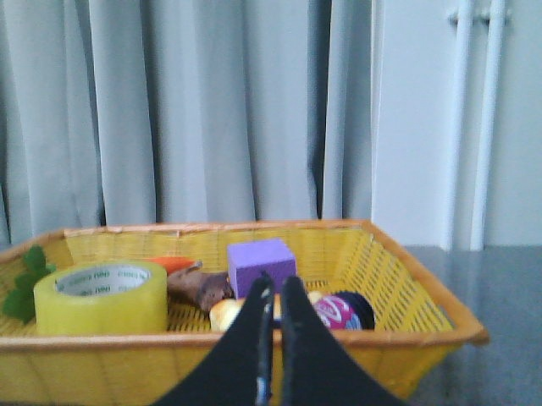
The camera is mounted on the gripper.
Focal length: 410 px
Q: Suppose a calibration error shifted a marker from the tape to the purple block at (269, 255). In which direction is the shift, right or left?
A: right
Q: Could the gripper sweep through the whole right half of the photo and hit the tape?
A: no
